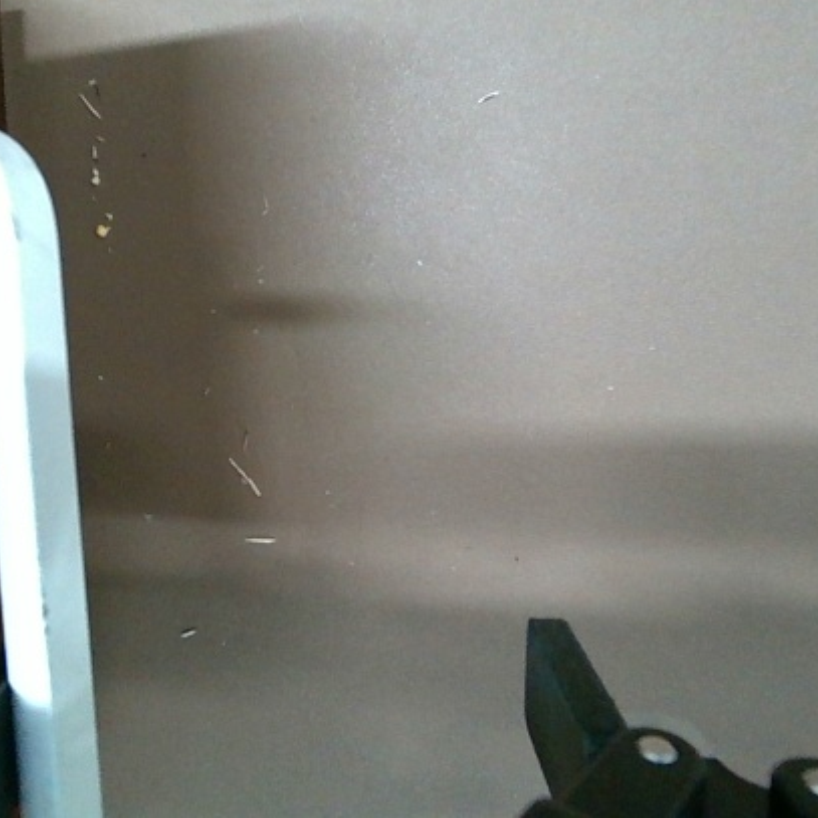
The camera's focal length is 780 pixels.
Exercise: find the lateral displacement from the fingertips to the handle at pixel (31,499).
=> Left 3.8 centimetres
